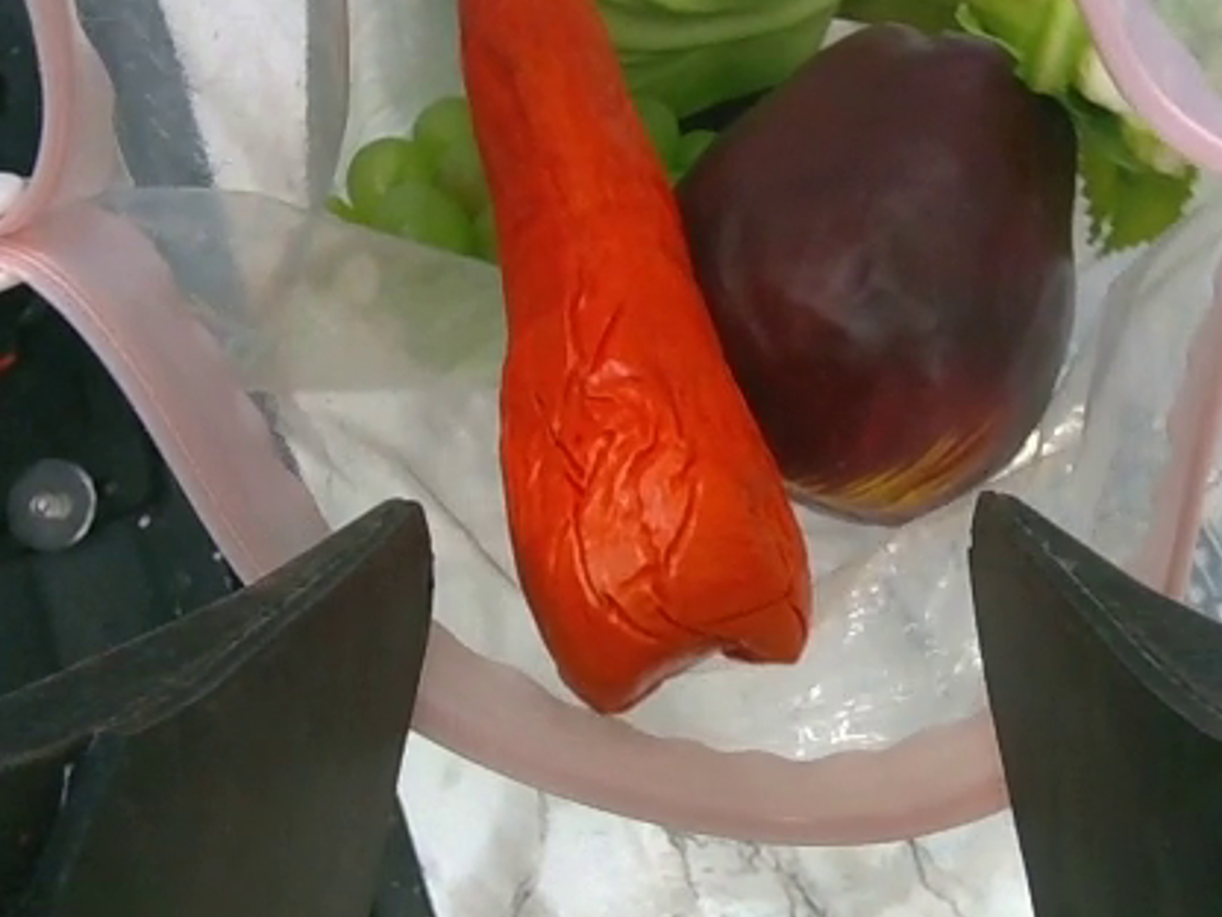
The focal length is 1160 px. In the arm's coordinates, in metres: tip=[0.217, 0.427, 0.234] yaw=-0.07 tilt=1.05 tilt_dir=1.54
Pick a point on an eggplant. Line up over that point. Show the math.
Eggplant: at (876, 216)
Where the gripper would land: (698, 523)
Offset right in the picture ≈ 0.024 m
Offset up in the picture ≈ 0.043 m
Picture right, in the arm's axes = (cos(yaw), sin(yaw)) = (cos(-0.07), sin(-0.07)) = (0.998, -0.070)
Picture up, in the arm's axes = (-sin(yaw), cos(yaw)) = (0.070, 0.998)
Move = offset right × picture right + offset up × picture up = 0.024 × (0.998, -0.070) + 0.043 × (0.070, 0.998) = (0.027, 0.041) m
Goal = tip + move = (0.217, 0.427) + (0.027, 0.041) = (0.244, 0.468) m
Distance to move = √(0.027² + 0.041²) = 0.049 m
Lined up already (within 0.02 m)? 0.049 ≥ 0.02, so no
